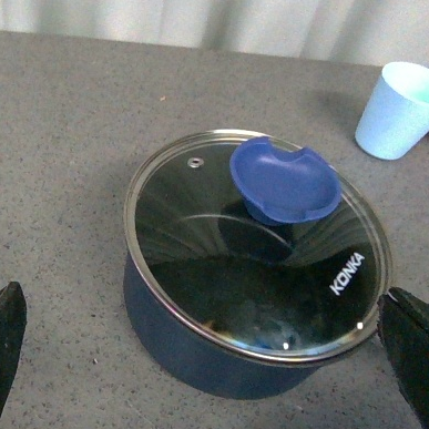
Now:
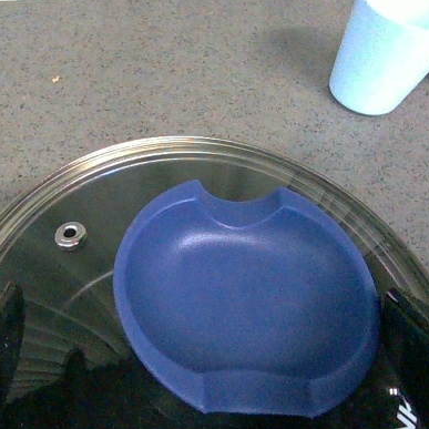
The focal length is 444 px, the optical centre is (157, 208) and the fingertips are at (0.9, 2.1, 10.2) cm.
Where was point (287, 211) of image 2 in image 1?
[302, 158]
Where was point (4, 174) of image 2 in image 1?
[126, 150]
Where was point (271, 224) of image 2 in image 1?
[298, 161]
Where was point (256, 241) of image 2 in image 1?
[291, 166]
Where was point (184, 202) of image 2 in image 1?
[260, 144]
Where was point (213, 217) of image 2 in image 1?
[273, 154]
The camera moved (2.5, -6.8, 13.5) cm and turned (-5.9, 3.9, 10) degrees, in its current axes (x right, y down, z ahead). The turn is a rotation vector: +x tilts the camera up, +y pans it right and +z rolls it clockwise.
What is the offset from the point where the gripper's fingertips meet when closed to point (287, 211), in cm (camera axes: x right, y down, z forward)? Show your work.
Match in image 1: (302, 158)
Lens distortion: small
With the camera's turn undone = (302, 158) rotated by (5.9, -3.9, -10) degrees = (257, 91)
Shift in y = 91 − 211 = -120 px
Pixels from centre = 91 − 208 = -117 px
Depth = (focal length × move down − pixels from centre × move ahead) ÷ shift = (444 × (-6.8) − (-117) × 13.5) ÷ (-120) = (-3019.2 − (-1579.5)) ÷ (-120) = -1439.7 ÷ (-120) = 12.0 cm
Right of the camera = (x − centre x) × depth ÷ focal length = (287 − 157) × 12.0 ÷ 444 = 3.5 cm
Down from the camera = (y − centre y) × depth ÷ focal length = (211 − 208) × 12.0 ÷ 444 = 0.1 cm
Offset = (right, down, depth) − fingertips = (3.5, 0.1, 12.0) − (0.9, 2.1, 10.2) = (2.6, -2.0, 1.8) cm
Is that point where the fingertips would close? no
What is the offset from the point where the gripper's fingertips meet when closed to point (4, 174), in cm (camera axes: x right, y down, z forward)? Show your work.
Match in image 1: (126, 150)
Lens distortion: small
With the camera's turn undone = (126, 150) rotated by (5.9, -3.9, -10) degrees = (81, 111)
Shift in x = 81 − 4 = 77 px
Pixels from centre = 81 − 157 = -76 px
Depth = (focal length × move right − pixels from centre × move ahead) ÷ shift = (444 × 2.5 − (-76) × 13.5) ÷ 77 = (1110 − (-1026)) ÷ 77 = 2136 ÷ 77 = 27.7 cm
Right of the camera = (x − centre x) × depth ÷ focal length = (4 − 157) × 27.7 ÷ 444 = -9.5 cm
Down from the camera = (y − centre y) × depth ÷ focal length = (174 − 208) × 27.7 ÷ 444 = -2.1 cm
Offset = (right, down, depth) − fingertips = (-9.5, -2.1, 27.7) − (0.9, 2.1, 10.2) = (-10.4, -4.2, 17.5) cm
Is that point where the fingertips would close? no
